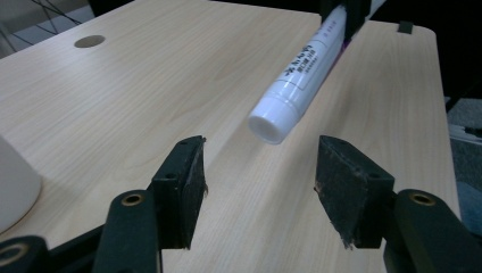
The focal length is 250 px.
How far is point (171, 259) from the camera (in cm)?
16.4
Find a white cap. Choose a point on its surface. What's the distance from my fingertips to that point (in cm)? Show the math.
Where the fingertips would meet: pixel (261, 152), depth: about 11.4 cm
White cap: pixel (273, 118), depth: about 14.0 cm
Forward = object depth - fingertip depth = 14.0 - 11.4 = 2.6 cm
Right of the fingertips: about 0.9 cm
Down from the fingertips: about -1.7 cm
Distance = sqrt(forward^2 + right^2 + down^2) = sqrt(2.6^2 + 0.9^2 + (-1.7)^2) = 3.2 cm
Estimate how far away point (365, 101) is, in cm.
27.4
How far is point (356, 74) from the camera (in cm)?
31.4
